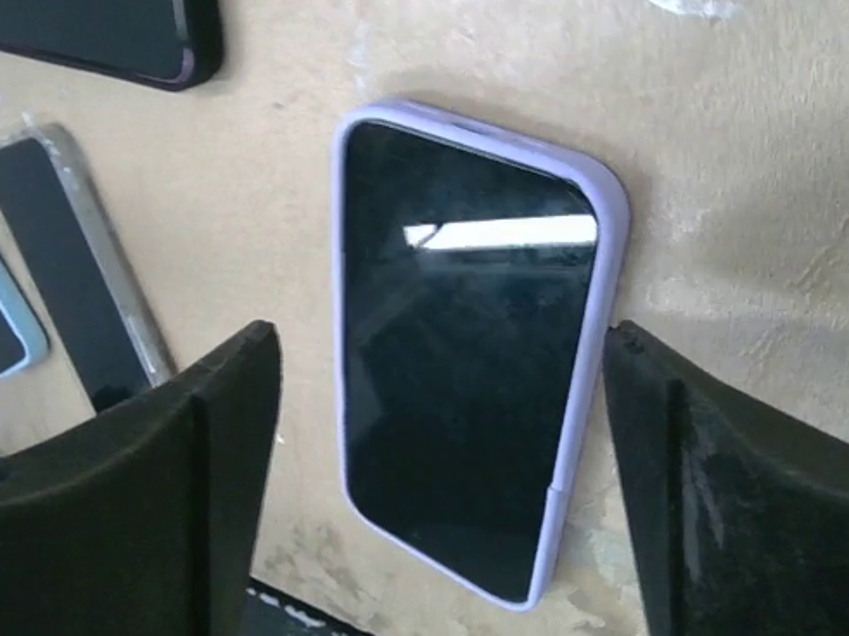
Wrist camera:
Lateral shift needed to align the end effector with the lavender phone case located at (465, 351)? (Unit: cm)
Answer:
0.5 cm right.
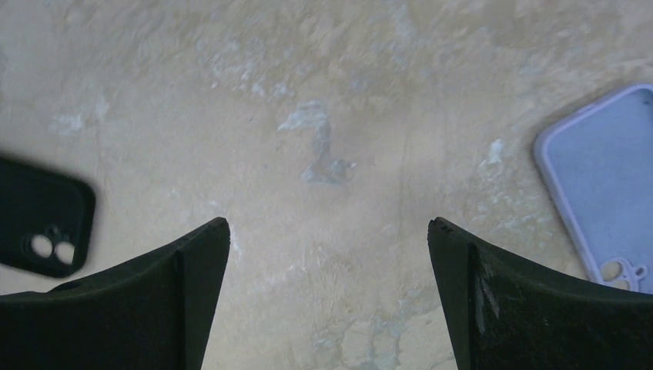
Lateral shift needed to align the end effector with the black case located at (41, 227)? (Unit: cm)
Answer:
20.4 cm left.
